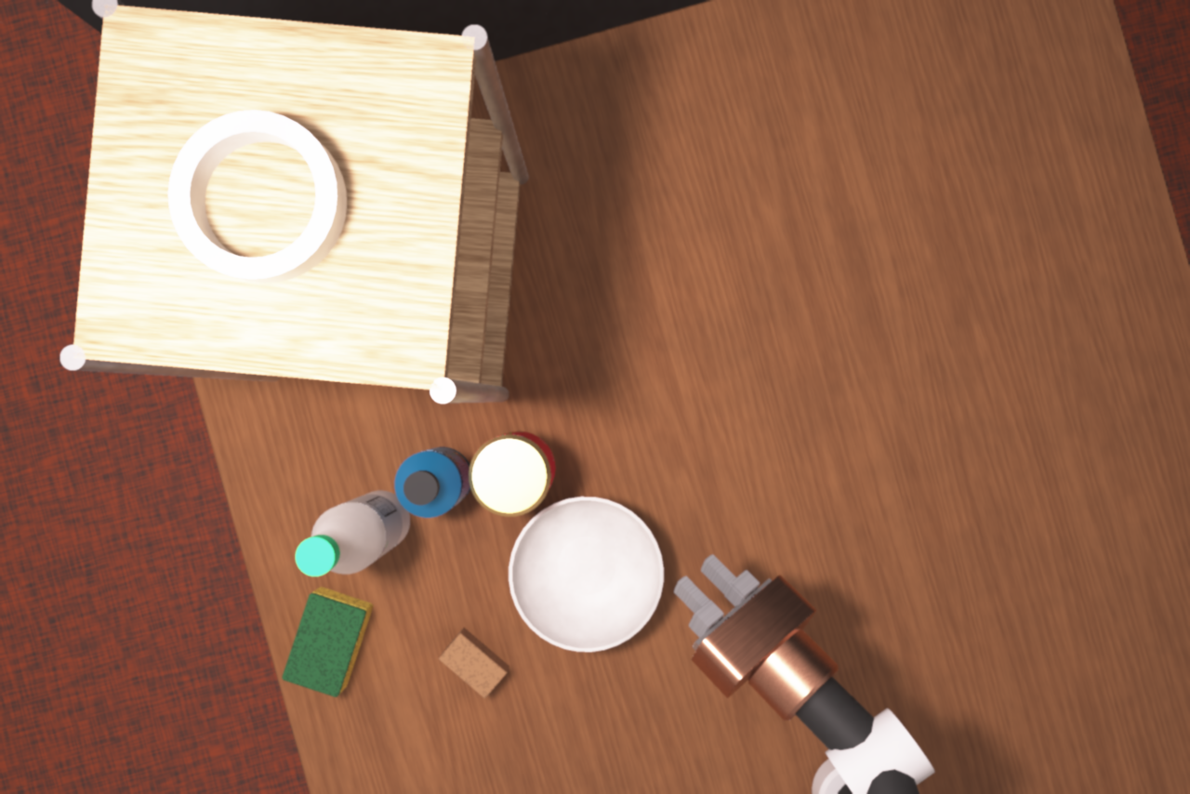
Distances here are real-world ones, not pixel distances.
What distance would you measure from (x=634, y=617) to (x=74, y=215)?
1369mm

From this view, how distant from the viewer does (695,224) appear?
98.8 centimetres

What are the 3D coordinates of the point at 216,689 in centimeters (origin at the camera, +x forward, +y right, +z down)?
(175.0, -67.8, 52.4)

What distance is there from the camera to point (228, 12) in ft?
3.486

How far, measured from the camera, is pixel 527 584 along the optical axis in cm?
96.4

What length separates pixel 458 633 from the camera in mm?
977

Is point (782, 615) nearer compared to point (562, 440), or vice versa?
point (782, 615)

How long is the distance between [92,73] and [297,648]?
1.304 m

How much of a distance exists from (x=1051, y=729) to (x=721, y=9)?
799mm

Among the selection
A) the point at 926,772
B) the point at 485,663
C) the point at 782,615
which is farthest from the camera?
the point at 485,663

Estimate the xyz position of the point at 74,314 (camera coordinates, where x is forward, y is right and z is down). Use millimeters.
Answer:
(1753, -933, -148)

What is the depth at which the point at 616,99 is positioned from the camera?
988 mm

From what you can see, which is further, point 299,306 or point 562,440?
point 562,440

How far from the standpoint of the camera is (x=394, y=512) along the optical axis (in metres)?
0.928

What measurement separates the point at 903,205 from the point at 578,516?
0.453 m

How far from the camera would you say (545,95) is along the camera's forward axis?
0.988 m

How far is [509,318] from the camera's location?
0.988m

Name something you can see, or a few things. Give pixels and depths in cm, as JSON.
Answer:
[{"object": "sponge", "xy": [327, 641], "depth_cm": 95.0}, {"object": "can", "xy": [511, 473], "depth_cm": 87.7}]
